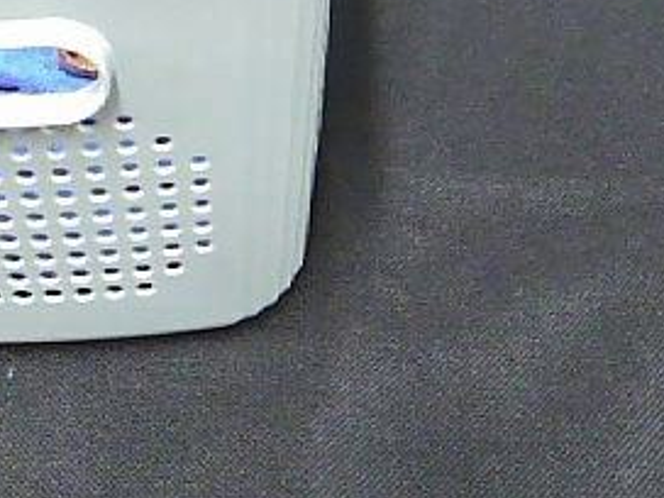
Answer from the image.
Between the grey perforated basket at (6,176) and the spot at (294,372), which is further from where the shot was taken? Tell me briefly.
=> the spot at (294,372)
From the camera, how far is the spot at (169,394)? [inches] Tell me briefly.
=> Depth: 16.4 inches.
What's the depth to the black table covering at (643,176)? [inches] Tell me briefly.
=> Close to 19.3 inches.
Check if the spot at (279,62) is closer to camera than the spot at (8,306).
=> yep
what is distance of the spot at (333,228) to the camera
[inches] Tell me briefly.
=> Roughly 18.4 inches.
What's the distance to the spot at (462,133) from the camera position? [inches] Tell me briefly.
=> Looks like 19.8 inches.
